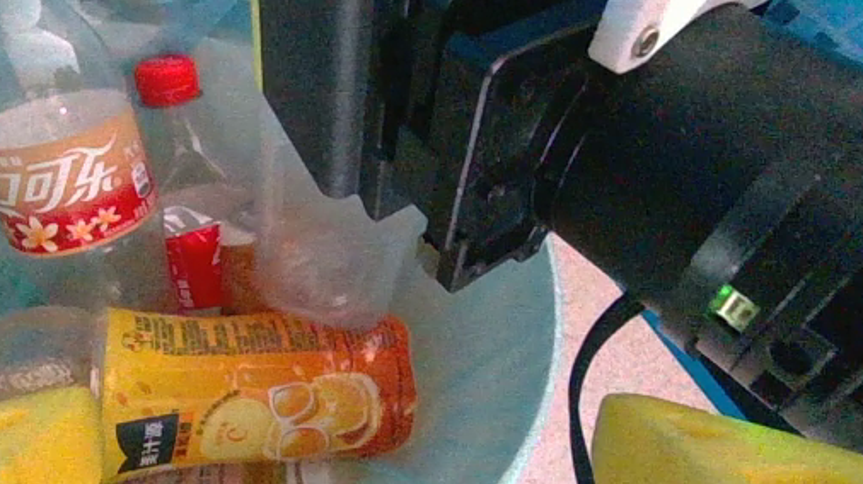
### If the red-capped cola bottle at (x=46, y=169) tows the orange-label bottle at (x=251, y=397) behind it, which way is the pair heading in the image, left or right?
left

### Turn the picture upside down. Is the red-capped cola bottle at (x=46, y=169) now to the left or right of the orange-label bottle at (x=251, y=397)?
right

